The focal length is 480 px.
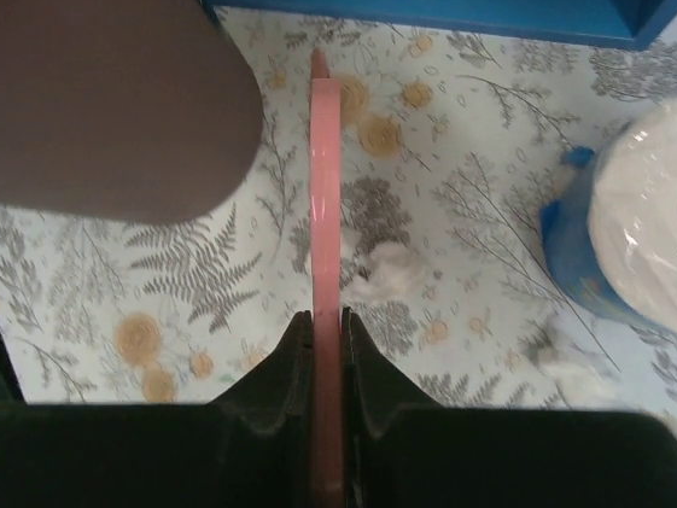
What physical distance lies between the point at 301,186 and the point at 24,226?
24.0cm

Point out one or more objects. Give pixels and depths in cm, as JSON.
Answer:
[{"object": "white toilet-paper roll", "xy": [654, 228], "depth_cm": 20.7}]

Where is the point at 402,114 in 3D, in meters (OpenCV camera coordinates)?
(0.045, -0.099, 0.337)

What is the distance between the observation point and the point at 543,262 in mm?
311

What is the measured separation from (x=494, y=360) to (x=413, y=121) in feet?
0.57

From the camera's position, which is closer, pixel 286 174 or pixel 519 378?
pixel 519 378

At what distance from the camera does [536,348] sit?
1.011 ft

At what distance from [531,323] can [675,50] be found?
0.655 ft

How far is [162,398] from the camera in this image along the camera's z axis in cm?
35.5

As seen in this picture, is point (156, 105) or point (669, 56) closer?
point (156, 105)

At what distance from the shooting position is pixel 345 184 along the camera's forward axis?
1.119 ft

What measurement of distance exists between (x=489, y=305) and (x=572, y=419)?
0.969 ft

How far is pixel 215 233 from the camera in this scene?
14.06 inches

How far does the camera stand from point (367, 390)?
0.276 ft

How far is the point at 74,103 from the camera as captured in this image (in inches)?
6.99

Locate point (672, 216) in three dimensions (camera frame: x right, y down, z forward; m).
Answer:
(0.146, -0.016, 0.206)

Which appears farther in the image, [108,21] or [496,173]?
[496,173]

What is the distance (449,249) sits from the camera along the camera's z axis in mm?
324
